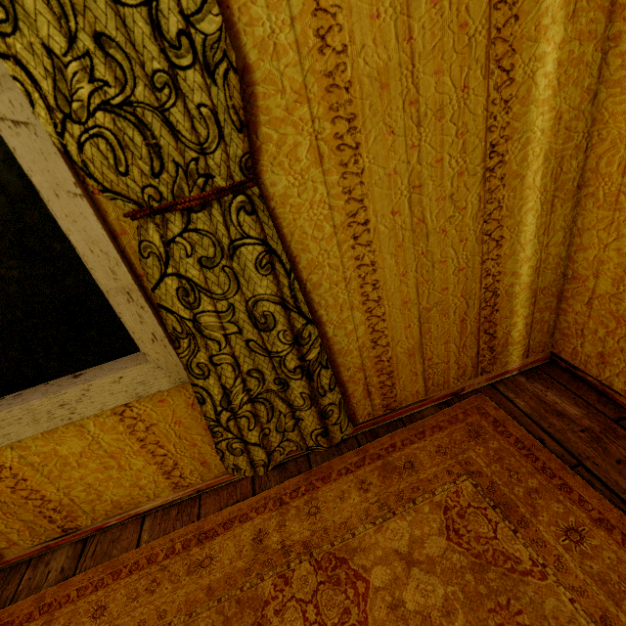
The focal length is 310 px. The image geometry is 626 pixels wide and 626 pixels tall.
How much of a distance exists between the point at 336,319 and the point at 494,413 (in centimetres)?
83

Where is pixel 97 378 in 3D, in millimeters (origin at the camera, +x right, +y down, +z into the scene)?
(-710, 214, 1030)

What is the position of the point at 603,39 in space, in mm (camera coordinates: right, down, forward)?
(859, -807, 924)

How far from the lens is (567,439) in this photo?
47.3 inches

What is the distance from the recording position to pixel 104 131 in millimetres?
643

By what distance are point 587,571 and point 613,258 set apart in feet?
3.24

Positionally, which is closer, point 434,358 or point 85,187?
point 85,187

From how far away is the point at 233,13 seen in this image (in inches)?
27.9

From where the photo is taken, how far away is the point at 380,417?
143 cm

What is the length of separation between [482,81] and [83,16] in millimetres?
972

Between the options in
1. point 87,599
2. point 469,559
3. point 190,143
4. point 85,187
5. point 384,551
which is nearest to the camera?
point 190,143

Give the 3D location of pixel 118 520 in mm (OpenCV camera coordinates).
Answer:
(-827, 886, 1334)

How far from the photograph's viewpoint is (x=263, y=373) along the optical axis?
3.47ft

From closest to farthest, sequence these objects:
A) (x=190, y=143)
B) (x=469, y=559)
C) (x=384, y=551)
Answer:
(x=190, y=143) < (x=469, y=559) < (x=384, y=551)

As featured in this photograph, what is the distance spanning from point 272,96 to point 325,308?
0.64m

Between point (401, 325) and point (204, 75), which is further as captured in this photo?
point (401, 325)

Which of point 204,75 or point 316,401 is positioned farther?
point 316,401

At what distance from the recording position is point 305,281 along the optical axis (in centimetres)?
104

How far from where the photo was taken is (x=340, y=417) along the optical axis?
4.01 ft

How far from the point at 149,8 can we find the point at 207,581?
1.57 meters

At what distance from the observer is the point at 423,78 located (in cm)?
86

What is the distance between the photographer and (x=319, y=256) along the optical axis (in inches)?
40.0

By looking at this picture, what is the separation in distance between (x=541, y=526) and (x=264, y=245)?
1.21 metres
